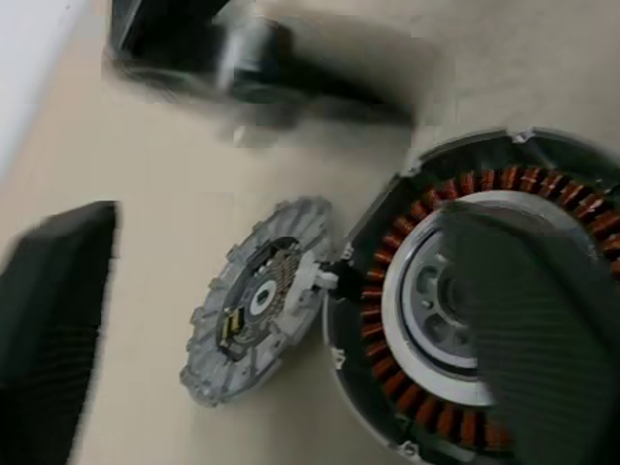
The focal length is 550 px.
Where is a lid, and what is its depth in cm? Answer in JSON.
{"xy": [263, 302], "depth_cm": 19.9}
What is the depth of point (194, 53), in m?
0.116
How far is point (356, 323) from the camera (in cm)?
16.5
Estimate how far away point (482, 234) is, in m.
0.091
